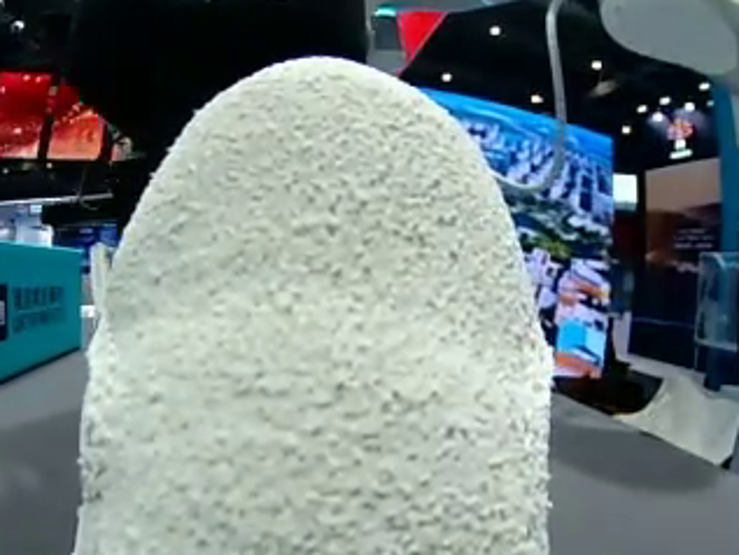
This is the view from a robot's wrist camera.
Operator: Need to know the nearer one: the spot at (x=26, y=306) or the spot at (x=341, y=304).
Robot: Comparing the spot at (x=26, y=306) with the spot at (x=341, y=304), the nearer to the camera is the spot at (x=341, y=304).
Operator: Could you estimate how far the spot at (x=705, y=509) is from the camera? A rough figure will do.
Robot: The depth at the spot at (x=705, y=509) is 22 centimeters.
Operator: Of the two, the spot at (x=145, y=229) and the spot at (x=642, y=467), which one is farther back?
Robot: Given the spot at (x=145, y=229) and the spot at (x=642, y=467), the farther one from the lens is the spot at (x=642, y=467).
Operator: depth from camera for the spot at (x=259, y=378)
A rough figure will do.
Robot: The spot at (x=259, y=378) has a depth from the camera of 5 centimeters.
